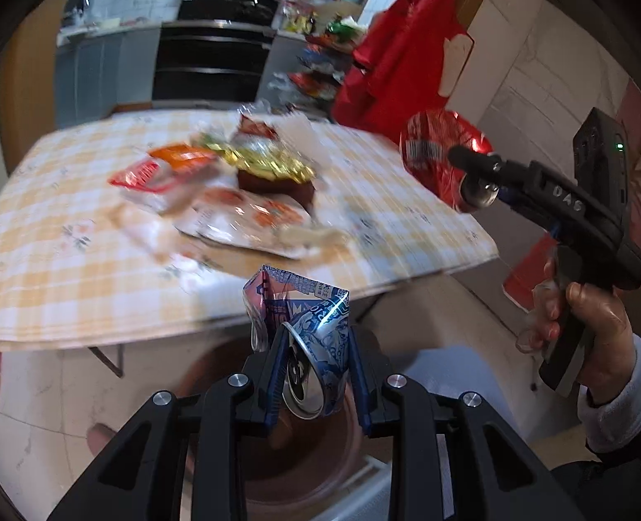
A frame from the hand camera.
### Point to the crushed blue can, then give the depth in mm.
<304, 344>, 102 millimeters

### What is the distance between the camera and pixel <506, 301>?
Seen from the camera, pixel <506, 301> lies at a depth of 1127 millimeters.

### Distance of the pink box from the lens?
I don't see the pink box anywhere in the frame.

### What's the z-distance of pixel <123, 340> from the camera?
The distance from the camera to pixel <123, 340> is 187 millimeters.

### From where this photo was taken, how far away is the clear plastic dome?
I don't see a clear plastic dome.

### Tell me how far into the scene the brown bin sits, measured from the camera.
The brown bin lies at roughly 339 millimeters from the camera.

